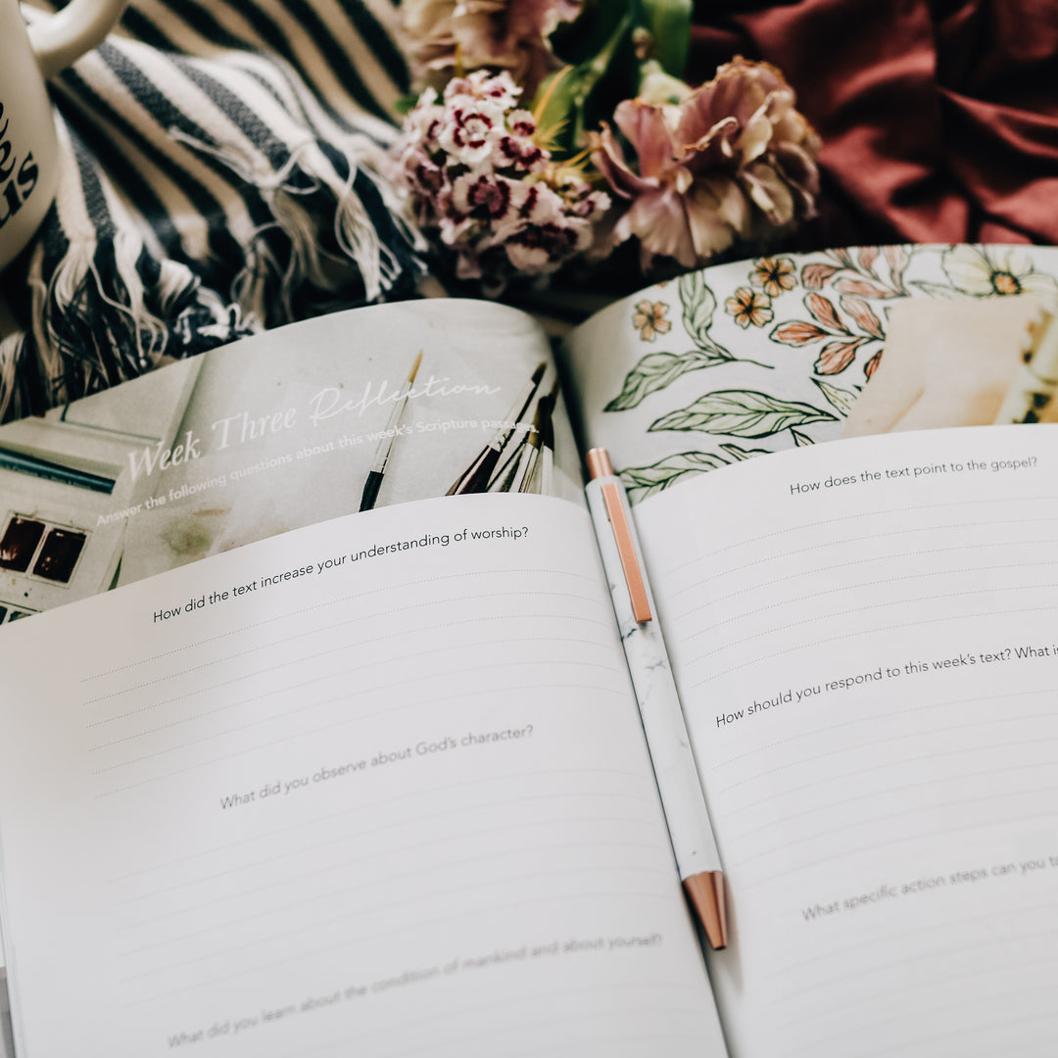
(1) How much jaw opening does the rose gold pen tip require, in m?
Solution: 0.008 m
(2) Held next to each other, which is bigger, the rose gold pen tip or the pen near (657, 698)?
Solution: the pen
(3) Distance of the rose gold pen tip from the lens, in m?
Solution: 0.323 m
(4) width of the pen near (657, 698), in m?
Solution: 0.009 m
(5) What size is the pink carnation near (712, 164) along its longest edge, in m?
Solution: 0.066 m
